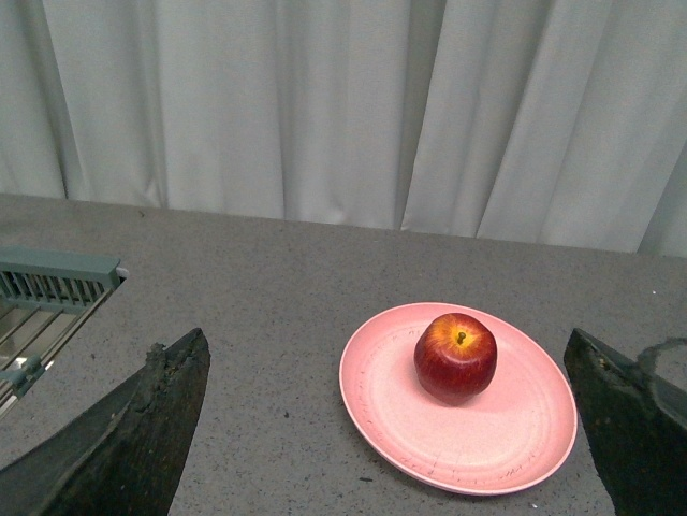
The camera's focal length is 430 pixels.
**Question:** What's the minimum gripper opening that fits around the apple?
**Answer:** 0.075 m

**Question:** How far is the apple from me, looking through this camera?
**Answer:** 0.398 m

